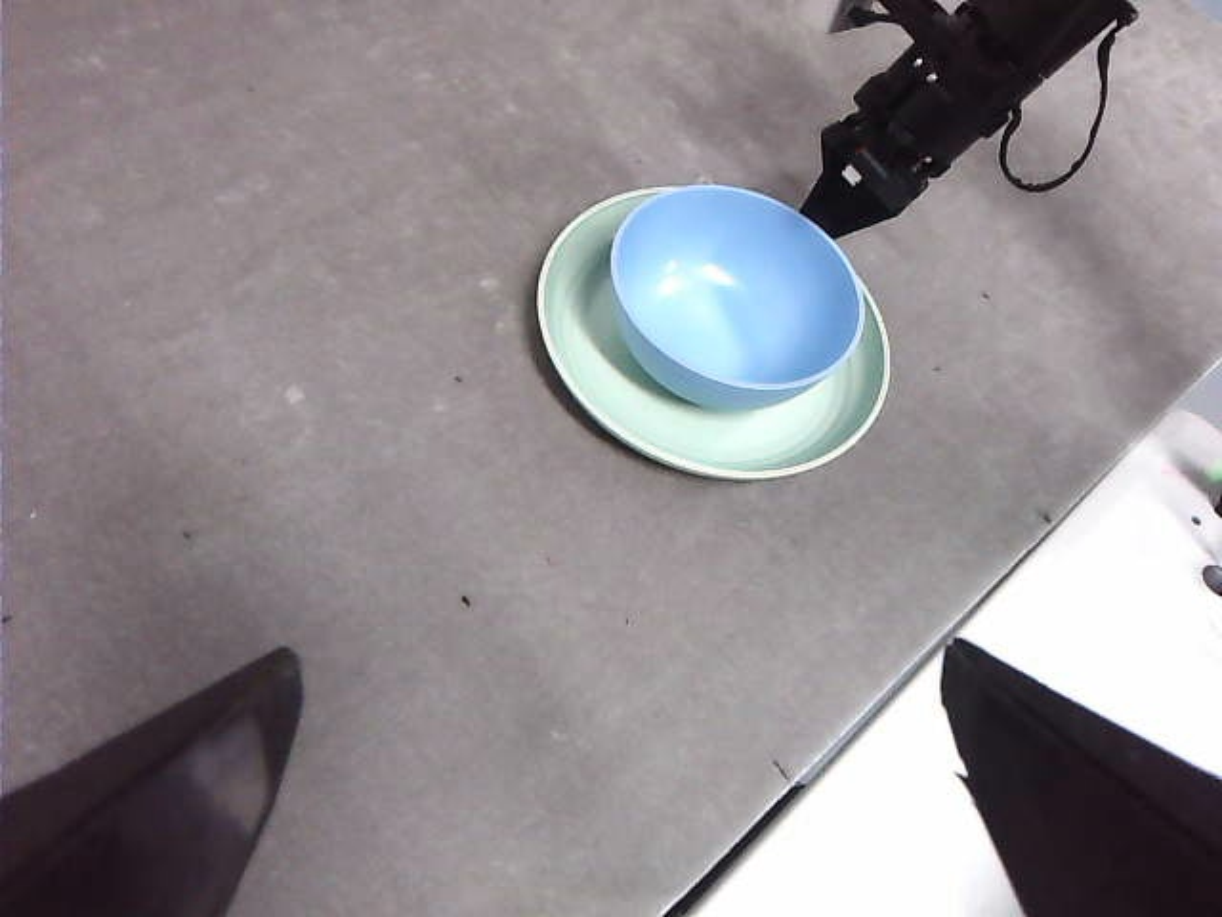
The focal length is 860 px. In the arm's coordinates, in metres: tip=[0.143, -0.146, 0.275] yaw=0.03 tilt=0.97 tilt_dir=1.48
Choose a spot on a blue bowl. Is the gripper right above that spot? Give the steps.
Blue bowl: at (736, 289)
Going straight down, the gripper lands at: (516, 912)
Error right in the image ~ 0.109 m
Error up in the image ~ 0.330 m
Image right, in the arm's axes = (cos(yaw), sin(yaw)) = (cos(0.03), sin(0.03)) = (1.000, 0.030)
Image up, in the arm's axes = (-sin(yaw), cos(yaw)) = (-0.030, 1.000)
Move = error right * image right + error up * image up = 0.109 * (1.000, 0.030) + 0.330 * (-0.030, 1.000) = (0.099, 0.333) m
Goal = tip + move = (0.143, -0.146) + (0.099, 0.333) = (0.242, 0.187) m
Length of the move = sqrt(0.099**2 + 0.333**2) = 0.347 m
Lined up (within 0.02 m)? 0.347 >= 0.02, so no
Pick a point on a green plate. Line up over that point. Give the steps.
Green plate: at (590, 363)
Going straight down, the gripper lands at: (516, 912)
Error right in the image ~ 0.023 m
Error up in the image ~ 0.260 m
Image right, in the arm's axes = (cos(yaw), sin(yaw)) = (cos(0.03), sin(0.03)) = (1.000, 0.030)
Image up, in the arm's axes = (-sin(yaw), cos(yaw)) = (-0.030, 1.000)
Move = error right * image right + error up * image up = 0.023 * (1.000, 0.030) + 0.260 * (-0.030, 1.000) = (0.015, 0.261) m
Goal = tip + move = (0.143, -0.146) + (0.015, 0.261) = (0.158, 0.115) m
Length of the move = sqrt(0.015**2 + 0.261**2) = 0.261 m
Already lined up (within 0.02 m)? 0.261 >= 0.02, so no
